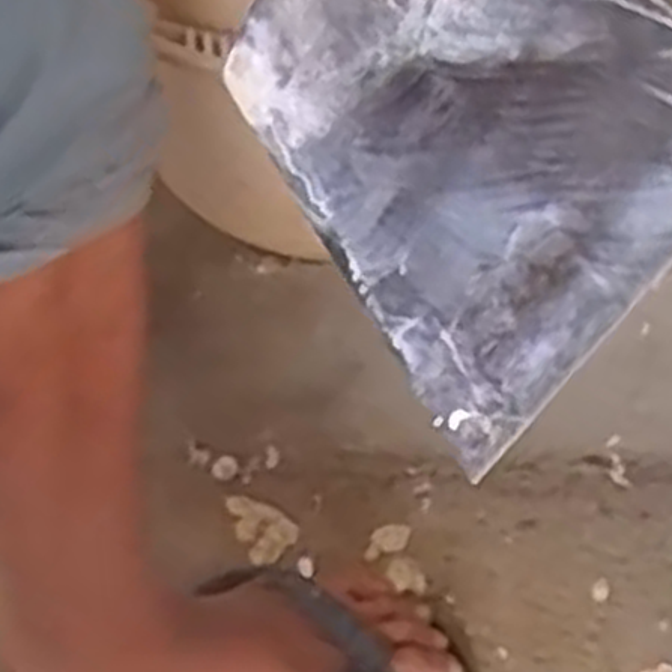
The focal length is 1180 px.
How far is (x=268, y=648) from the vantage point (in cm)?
62.7

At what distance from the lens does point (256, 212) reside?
57.9 centimetres

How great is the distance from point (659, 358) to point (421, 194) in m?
0.459

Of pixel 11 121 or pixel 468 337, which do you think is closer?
pixel 468 337

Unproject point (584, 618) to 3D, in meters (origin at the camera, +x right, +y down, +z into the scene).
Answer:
(0.141, 0.159, 0.673)

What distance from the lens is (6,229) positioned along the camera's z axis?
1.298ft

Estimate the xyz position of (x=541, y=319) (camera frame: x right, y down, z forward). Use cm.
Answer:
(3.6, -0.3, 20.5)

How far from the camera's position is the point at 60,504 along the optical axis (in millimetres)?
514

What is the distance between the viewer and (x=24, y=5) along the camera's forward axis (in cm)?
34.6

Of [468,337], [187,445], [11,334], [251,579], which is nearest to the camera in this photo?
[468,337]

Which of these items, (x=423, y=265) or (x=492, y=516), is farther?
(x=492, y=516)

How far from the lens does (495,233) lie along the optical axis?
207 millimetres

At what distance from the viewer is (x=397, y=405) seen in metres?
0.697

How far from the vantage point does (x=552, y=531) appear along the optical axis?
2.305 feet

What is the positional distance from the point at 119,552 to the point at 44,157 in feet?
0.740

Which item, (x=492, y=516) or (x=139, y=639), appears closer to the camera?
(x=139, y=639)

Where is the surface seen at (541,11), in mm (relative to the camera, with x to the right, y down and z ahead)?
(33, -52, 183)

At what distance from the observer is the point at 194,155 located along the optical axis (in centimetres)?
56.9

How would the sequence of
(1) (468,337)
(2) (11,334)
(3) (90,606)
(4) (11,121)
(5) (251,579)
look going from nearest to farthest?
(1) (468,337) → (4) (11,121) → (2) (11,334) → (3) (90,606) → (5) (251,579)

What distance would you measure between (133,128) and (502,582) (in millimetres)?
400

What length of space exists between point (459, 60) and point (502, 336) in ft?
0.165

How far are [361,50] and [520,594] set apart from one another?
1.707 ft

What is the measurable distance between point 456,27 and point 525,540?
0.539m
